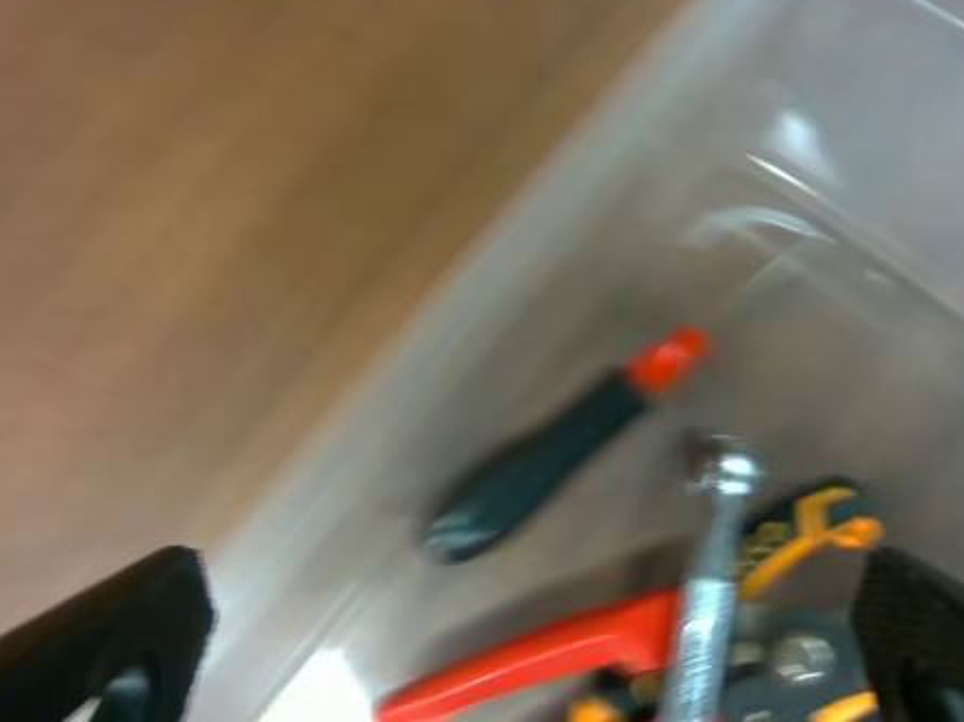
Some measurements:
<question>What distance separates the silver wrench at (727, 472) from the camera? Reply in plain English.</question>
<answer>The silver wrench at (727, 472) sits about 19.9 centimeters away.</answer>
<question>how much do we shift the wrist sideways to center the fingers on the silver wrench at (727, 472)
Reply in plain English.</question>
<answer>It comes to 5.4 centimeters right.</answer>
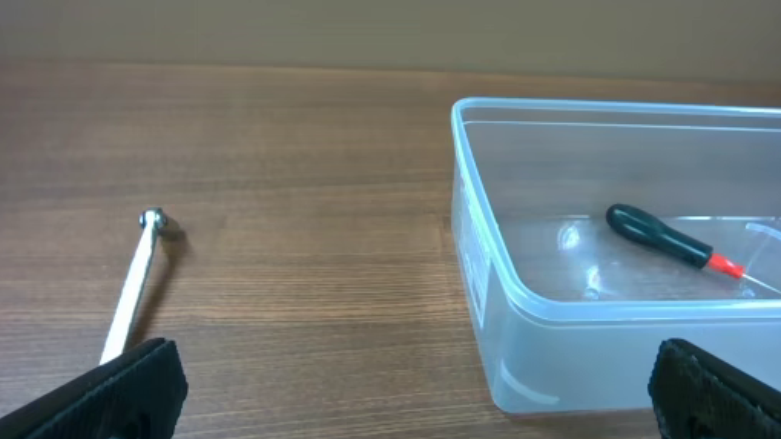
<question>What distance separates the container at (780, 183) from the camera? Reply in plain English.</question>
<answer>The container at (780, 183) sits about 39.3 centimeters away.</answer>
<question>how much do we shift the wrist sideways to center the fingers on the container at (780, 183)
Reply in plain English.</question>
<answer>It comes to 28.5 centimeters right.</answer>
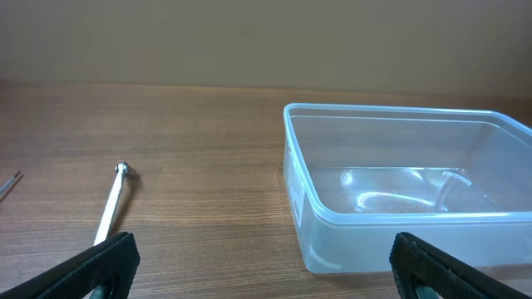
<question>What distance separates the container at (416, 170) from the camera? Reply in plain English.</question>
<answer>The container at (416, 170) sits about 40.4 centimeters away.</answer>
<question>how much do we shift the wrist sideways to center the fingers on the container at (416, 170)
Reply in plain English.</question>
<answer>It comes to 22.6 centimeters right.</answer>
